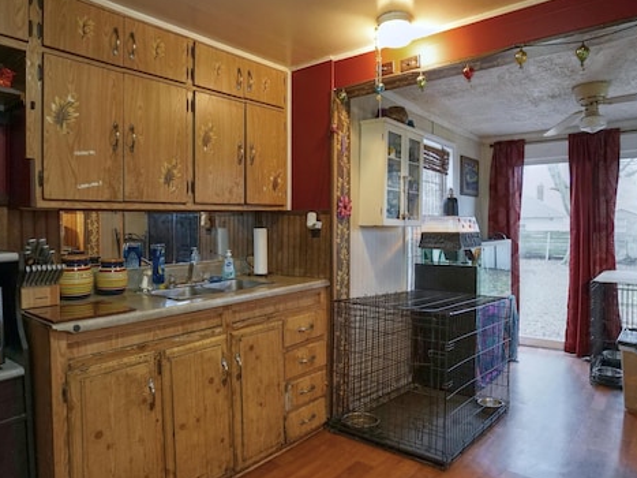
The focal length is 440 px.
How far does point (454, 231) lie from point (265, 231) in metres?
1.63

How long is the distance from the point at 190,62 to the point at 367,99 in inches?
54.8

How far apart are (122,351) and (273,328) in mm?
894

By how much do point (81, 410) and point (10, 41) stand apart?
5.17 feet

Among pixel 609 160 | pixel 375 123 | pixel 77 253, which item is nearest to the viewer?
pixel 77 253

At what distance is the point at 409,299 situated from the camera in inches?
130

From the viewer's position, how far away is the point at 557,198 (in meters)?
4.88

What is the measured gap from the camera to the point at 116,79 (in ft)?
7.31

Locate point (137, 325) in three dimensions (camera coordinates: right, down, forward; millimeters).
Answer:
(-812, 387, 2001)

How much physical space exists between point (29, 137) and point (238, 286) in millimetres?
1480

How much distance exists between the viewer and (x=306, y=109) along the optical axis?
121 inches

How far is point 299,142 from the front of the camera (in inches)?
123

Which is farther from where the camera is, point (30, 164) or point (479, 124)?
point (479, 124)

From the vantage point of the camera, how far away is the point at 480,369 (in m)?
3.57

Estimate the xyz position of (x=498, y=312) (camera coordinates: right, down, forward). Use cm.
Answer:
(156, 63, 377)

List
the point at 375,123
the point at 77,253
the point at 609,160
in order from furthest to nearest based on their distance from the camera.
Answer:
the point at 609,160
the point at 375,123
the point at 77,253

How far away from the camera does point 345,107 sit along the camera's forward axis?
3.02 meters

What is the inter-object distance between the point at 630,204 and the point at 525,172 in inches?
43.4

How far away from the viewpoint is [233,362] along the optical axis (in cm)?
240

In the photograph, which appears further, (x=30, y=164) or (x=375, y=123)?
(x=375, y=123)

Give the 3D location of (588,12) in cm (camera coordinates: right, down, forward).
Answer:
(124, -104, 196)

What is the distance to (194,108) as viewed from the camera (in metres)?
2.57
